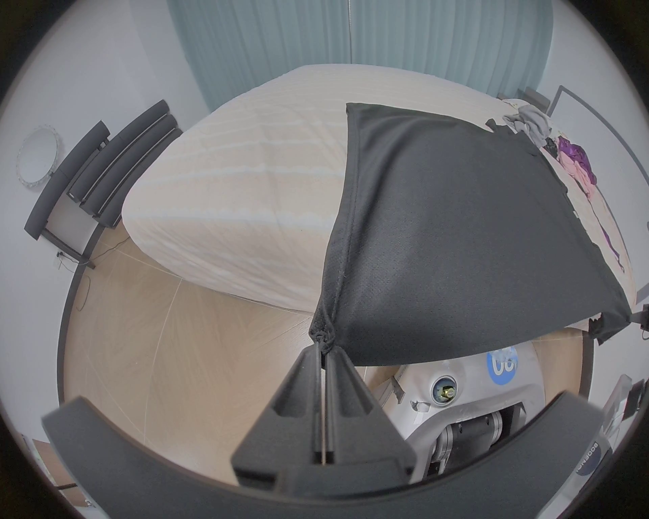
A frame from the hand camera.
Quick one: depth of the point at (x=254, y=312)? Roughly 0.557 m from the viewpoint.
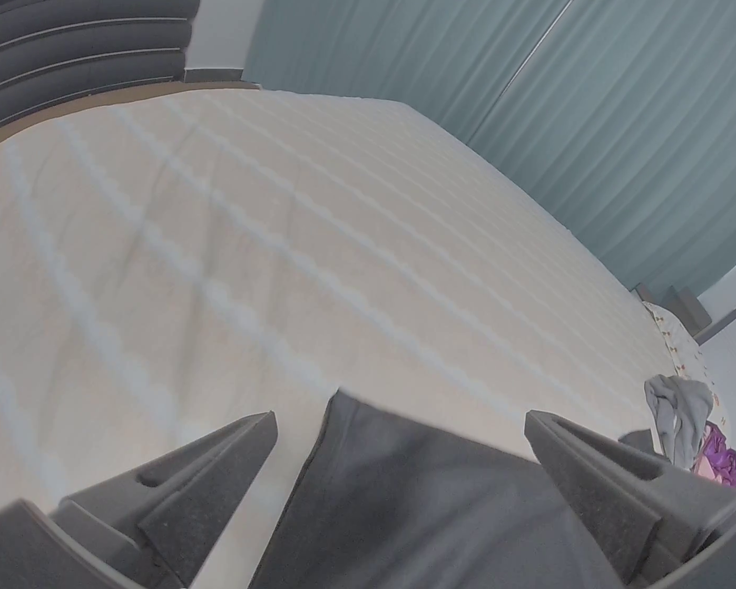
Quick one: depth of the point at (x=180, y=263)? Roughly 0.186 m from the viewpoint.
